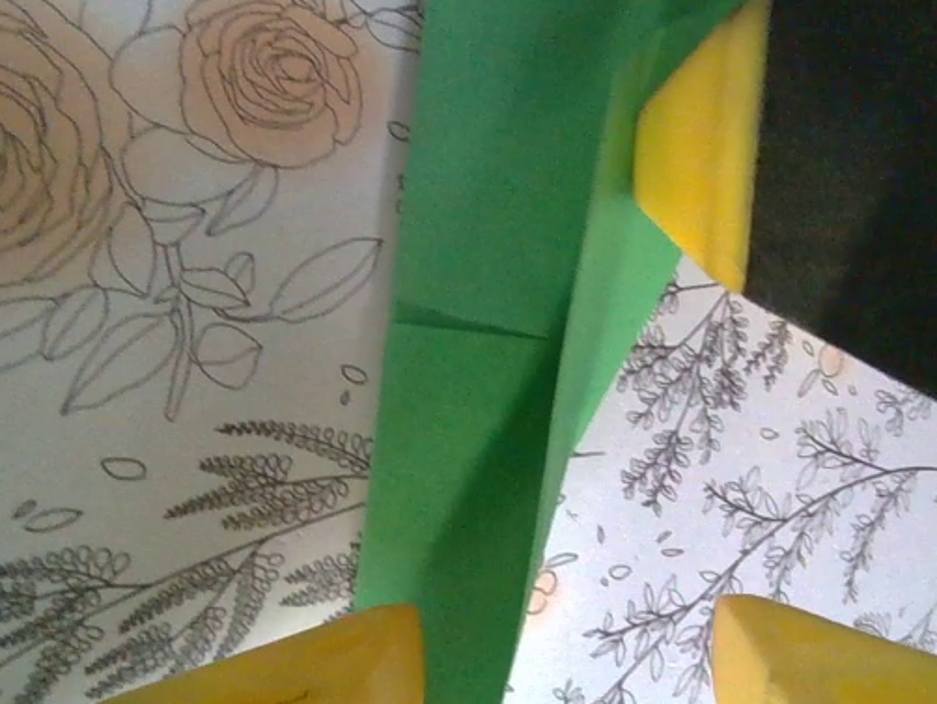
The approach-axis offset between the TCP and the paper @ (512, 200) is 5.5 cm.
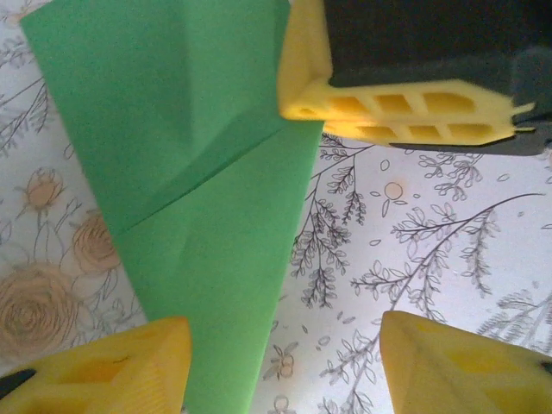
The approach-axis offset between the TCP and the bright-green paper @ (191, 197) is 3.9 cm.
